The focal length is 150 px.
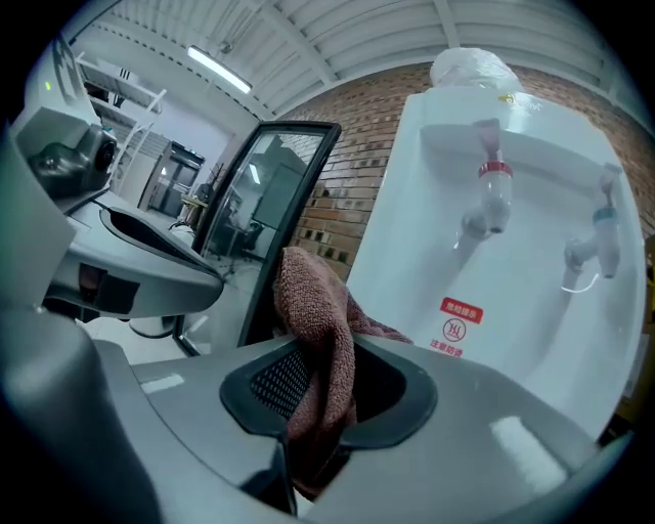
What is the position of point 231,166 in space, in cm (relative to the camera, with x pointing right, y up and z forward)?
(-39.2, 36.6, 50.5)

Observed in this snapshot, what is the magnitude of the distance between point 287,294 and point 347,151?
942 mm

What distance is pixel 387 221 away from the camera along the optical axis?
12.3 centimetres

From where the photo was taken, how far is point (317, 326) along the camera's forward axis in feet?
0.242

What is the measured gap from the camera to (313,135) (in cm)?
46.9

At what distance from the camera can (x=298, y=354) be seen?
0.078 m

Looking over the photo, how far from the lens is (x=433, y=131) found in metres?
0.112

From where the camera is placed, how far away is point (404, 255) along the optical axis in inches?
4.86

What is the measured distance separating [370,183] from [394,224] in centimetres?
61.3

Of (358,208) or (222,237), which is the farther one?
(358,208)

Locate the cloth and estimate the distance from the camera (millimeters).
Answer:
(319, 312), 76 millimeters

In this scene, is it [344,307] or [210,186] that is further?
[210,186]

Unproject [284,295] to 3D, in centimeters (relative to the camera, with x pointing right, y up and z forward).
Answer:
(-2.5, -2.1, 8.2)

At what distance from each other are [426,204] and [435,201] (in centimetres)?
1.3

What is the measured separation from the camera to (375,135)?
69.9 cm

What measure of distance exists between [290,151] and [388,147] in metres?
0.475

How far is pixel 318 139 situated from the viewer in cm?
45.8

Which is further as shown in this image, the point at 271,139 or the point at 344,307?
the point at 271,139

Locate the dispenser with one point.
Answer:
(532, 256)
